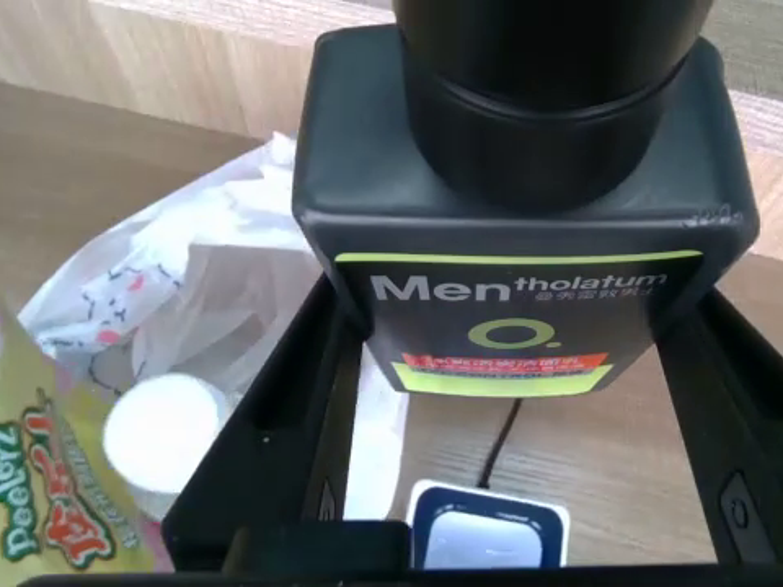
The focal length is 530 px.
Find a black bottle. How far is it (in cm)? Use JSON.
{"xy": [527, 214], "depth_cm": 7.1}
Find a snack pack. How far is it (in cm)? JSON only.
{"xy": [38, 512], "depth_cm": 20.1}
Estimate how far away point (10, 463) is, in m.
0.198
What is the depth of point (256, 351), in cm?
38.8
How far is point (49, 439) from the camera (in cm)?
22.2
